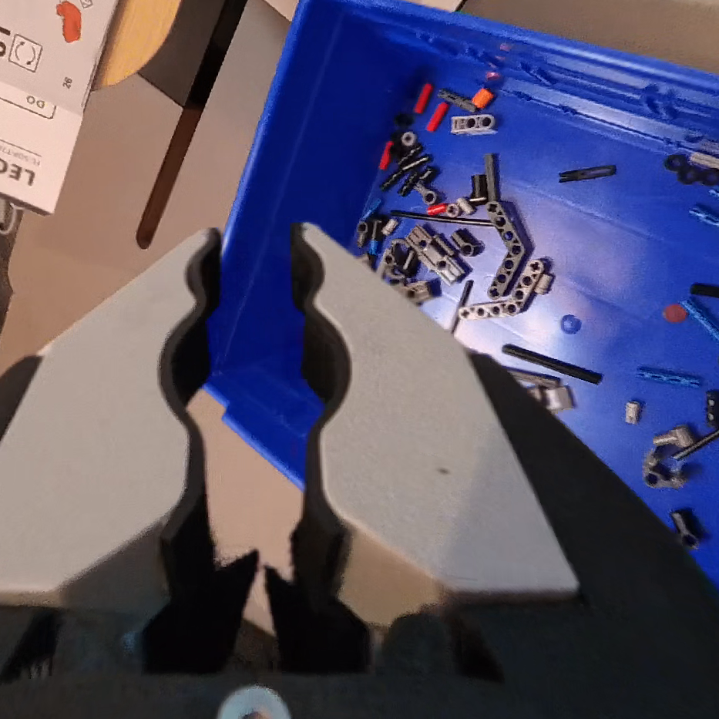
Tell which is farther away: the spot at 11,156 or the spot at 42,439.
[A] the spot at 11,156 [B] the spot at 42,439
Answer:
[A] the spot at 11,156
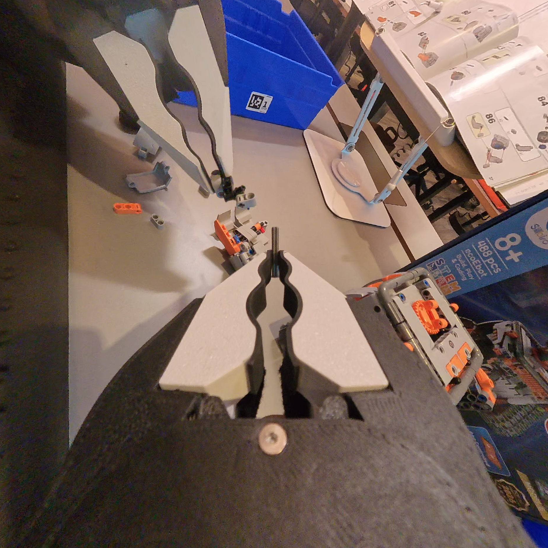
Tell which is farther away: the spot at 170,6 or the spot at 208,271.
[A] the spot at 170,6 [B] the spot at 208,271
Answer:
[B] the spot at 208,271
